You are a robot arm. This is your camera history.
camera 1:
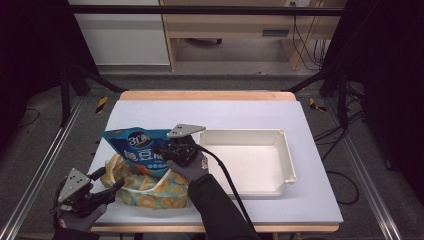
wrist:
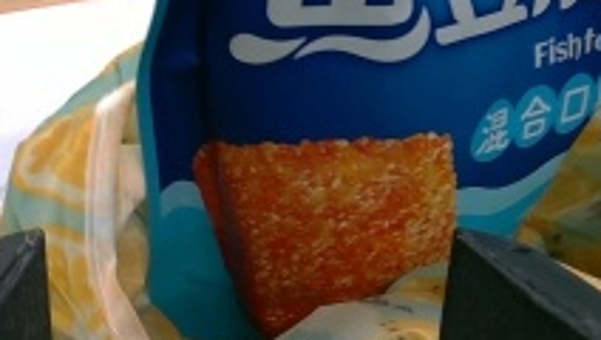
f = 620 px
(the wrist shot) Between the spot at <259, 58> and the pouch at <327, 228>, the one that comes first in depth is the spot at <259, 58>.
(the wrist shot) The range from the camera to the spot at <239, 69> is fifteen centimetres.
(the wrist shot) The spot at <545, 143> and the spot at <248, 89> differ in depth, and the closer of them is the spot at <248, 89>.
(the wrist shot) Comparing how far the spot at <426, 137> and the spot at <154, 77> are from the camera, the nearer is the spot at <154, 77>.
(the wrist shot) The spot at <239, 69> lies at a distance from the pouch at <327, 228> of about five centimetres.
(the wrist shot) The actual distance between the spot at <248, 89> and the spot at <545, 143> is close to ten centimetres.
